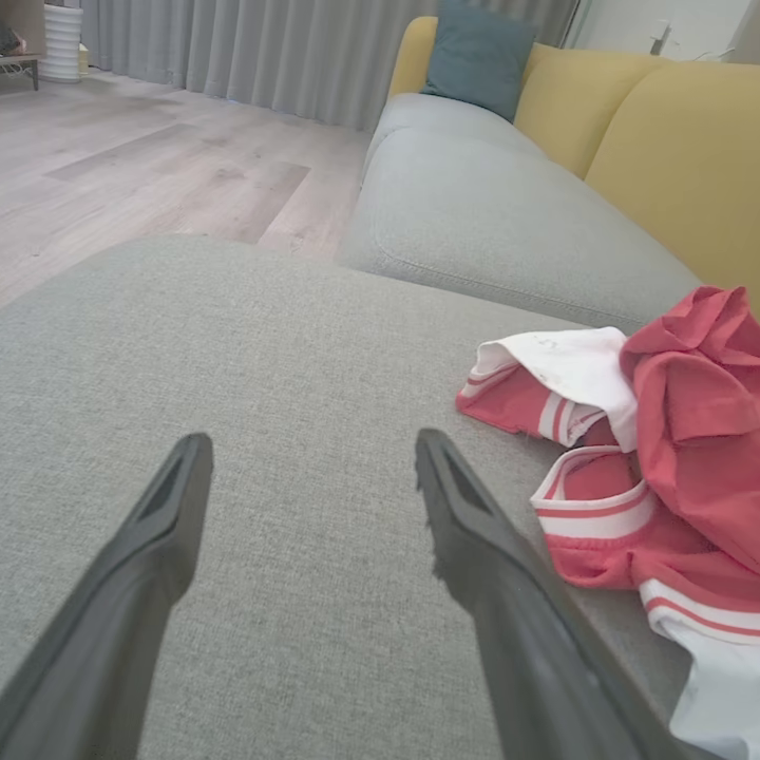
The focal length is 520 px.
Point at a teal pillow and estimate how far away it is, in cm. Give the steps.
Pixel: (482, 43)
Edges: (434, 47), (523, 71)
Size in pixels = √((523 − 434)² + (71 − 47)²) = 92 px
Actual size ≈ 42.2 cm
Distance from the camera = focal length × actual size / size in pixels = 520 × 42.2 / 92 = 238.5 cm
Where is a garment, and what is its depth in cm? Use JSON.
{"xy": [721, 520], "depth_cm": 22.2}
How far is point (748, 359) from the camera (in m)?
0.266
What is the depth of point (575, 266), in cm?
66.7
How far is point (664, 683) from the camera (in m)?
0.198
